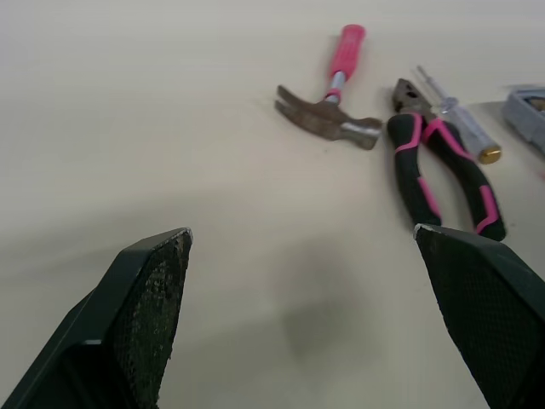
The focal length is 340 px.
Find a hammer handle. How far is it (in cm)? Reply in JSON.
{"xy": [345, 60], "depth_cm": 26.2}
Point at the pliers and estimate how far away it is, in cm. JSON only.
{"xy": [415, 123], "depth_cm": 21.2}
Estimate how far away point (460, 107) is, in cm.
25.2
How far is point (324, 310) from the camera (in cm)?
13.2
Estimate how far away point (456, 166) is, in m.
0.203
